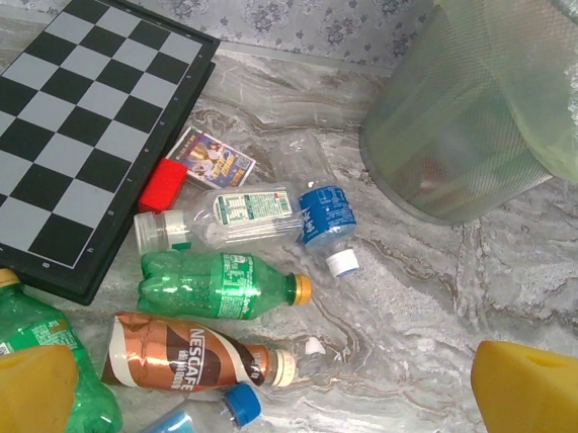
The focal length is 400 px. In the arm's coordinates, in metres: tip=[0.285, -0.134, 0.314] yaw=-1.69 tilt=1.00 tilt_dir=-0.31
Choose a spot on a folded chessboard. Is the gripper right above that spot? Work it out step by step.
Folded chessboard: at (49, 125)
Where the gripper would land: (177, 421)
Offset right in the image ≈ -0.157 m
Offset up in the image ≈ 0.257 m
Image right, in the arm's axes = (cos(yaw), sin(yaw)) = (cos(-1.69), sin(-1.69)) = (-0.119, -0.993)
Image up, in the arm's axes = (-sin(yaw), cos(yaw)) = (0.993, -0.119)
Move = offset right × image right + offset up × image up = -0.157 × (-0.119, -0.993) + 0.257 × (0.993, -0.119) = (0.274, 0.125) m
New position = tip + move = (0.285, -0.134) + (0.274, 0.125) = (0.559, -0.009) m
Length of the move = √(0.274² + 0.125²) = 0.301 m
Lined up (within 0.02 m)? 0.301 ≥ 0.02, so no
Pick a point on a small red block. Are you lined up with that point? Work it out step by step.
Small red block: at (162, 184)
Where the gripper would land: (177, 421)
Offset right in the image ≈ -0.040 m
Offset up in the image ≈ 0.217 m
Image right, in the arm's axes = (cos(yaw), sin(yaw)) = (cos(-1.69), sin(-1.69)) = (-0.119, -0.993)
Image up, in the arm's axes = (-sin(yaw), cos(yaw)) = (0.993, -0.119)
Move = offset right × image right + offset up × image up = -0.040 × (-0.119, -0.993) + 0.217 × (0.993, -0.119) = (0.220, 0.014) m
New position = tip + move = (0.285, -0.134) + (0.220, 0.014) = (0.505, -0.120) m
Length of the move = √(0.220² + 0.014²) = 0.220 m
Lined up (within 0.02 m)? 0.220 ≥ 0.02, so no
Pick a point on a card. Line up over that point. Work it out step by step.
Card: at (216, 158)
Where the gripper would land: (177, 421)
Offset right in the image ≈ 0.013 m
Offset up in the image ≈ 0.269 m
Image right, in the arm's axes = (cos(yaw), sin(yaw)) = (cos(-1.69), sin(-1.69)) = (-0.119, -0.993)
Image up, in the arm's axes = (-sin(yaw), cos(yaw)) = (0.993, -0.119)
Move = offset right × image right + offset up × image up = 0.013 × (-0.119, -0.993) + 0.269 × (0.993, -0.119) = (0.266, -0.045) m
New position = tip + move = (0.285, -0.134) + (0.266, -0.045) = (0.551, -0.179) m
Length of the move = √(0.266² + (-0.045)²) = 0.270 m
Lined up before the move (within 0.02 m)? 0.270 ≥ 0.02, so no
